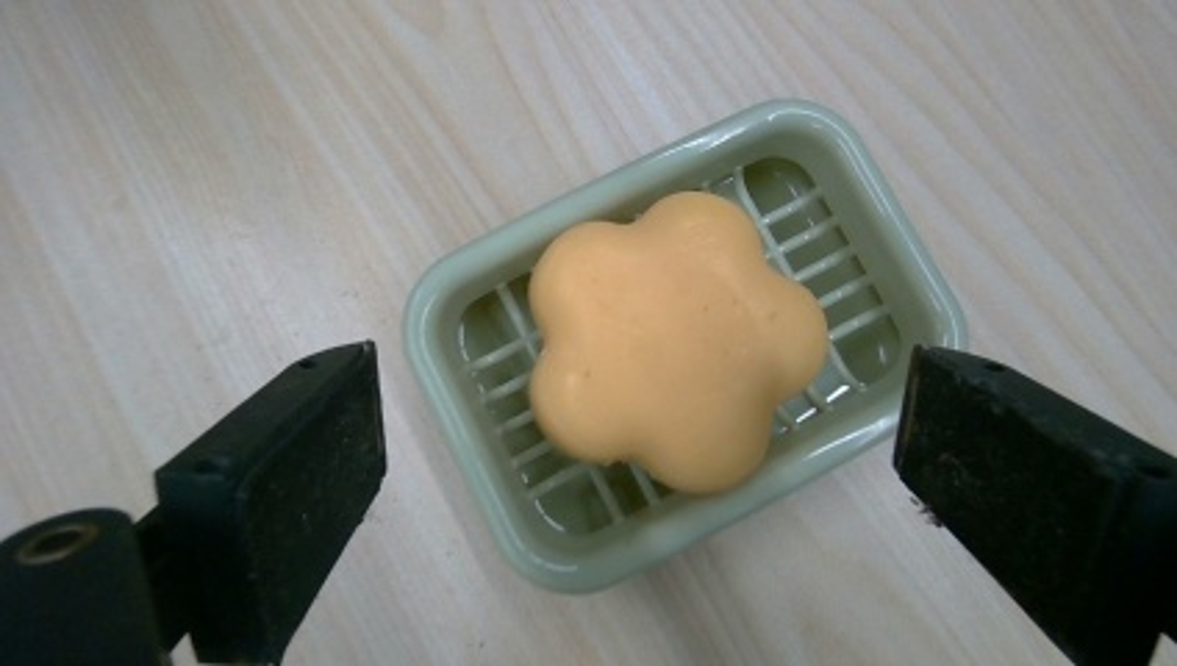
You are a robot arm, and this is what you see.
Q1. Before I do anything, I need to know how wide the pale green dish is. Answer in cm. Round it. Tell me briefly.
A1. 9 cm, roughly.

Q2. What's the z-distance of the pale green dish from the camera, in cm? Round it. Answer in a sentence.
A2. The pale green dish sits about 14 cm away.

Q3. how long is the pale green dish actually, not in the image
Answer in cm. Round it. Tell me briefly.
A3. Approximately 12 cm.

